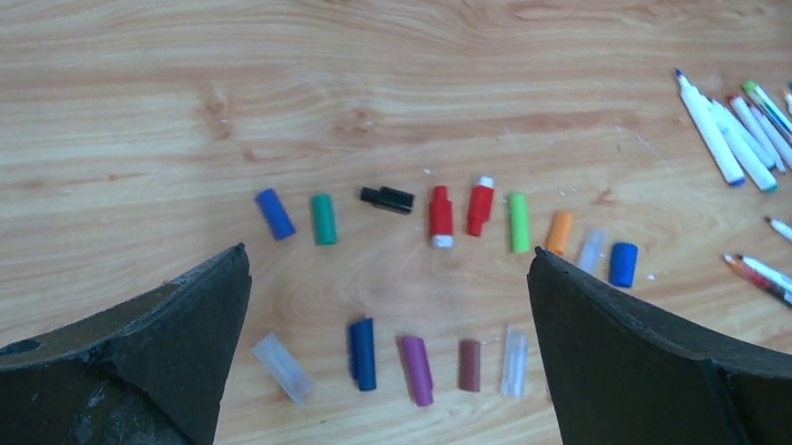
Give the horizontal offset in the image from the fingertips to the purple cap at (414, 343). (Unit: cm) right: 1.3 cm
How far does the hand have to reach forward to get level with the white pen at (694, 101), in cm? 24.3 cm
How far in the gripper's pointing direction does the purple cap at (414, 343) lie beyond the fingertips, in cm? 3.7 cm
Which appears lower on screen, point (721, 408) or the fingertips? point (721, 408)
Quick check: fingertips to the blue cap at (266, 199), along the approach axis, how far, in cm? 10.0 cm
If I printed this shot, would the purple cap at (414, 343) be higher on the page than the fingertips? no
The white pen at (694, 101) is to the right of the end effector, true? yes
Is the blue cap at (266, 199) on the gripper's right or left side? left
